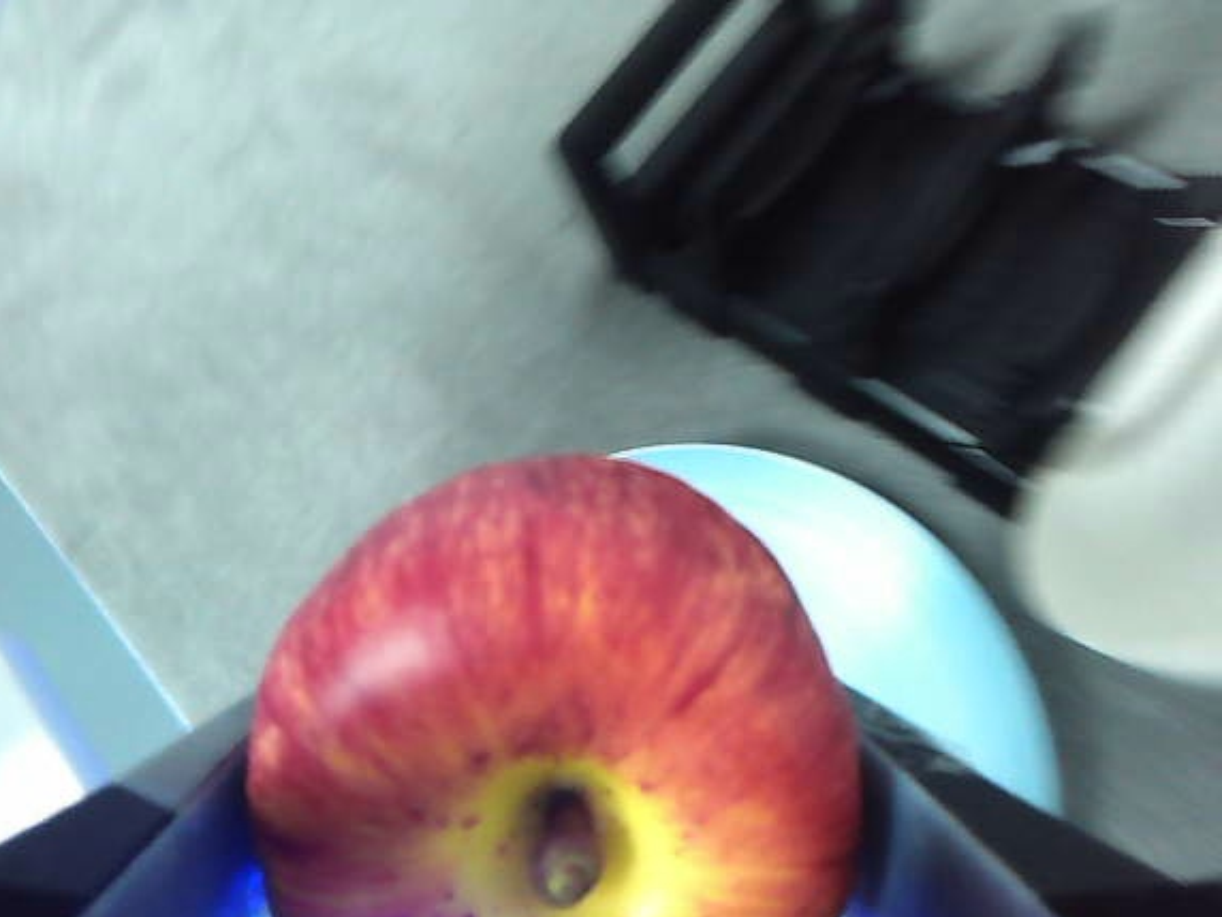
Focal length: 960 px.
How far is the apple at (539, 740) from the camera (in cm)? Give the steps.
Real span ≈ 6.4 cm
Edge pixels: (251, 740), (857, 740)
Span in pixels = 857 − 251 = 606 px
Depth = focal length × real span ÷ span in pixels = 960 × 6.4 ÷ 606 = 10.1 cm
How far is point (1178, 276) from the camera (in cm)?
27.6
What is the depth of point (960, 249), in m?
0.316
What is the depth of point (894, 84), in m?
0.330
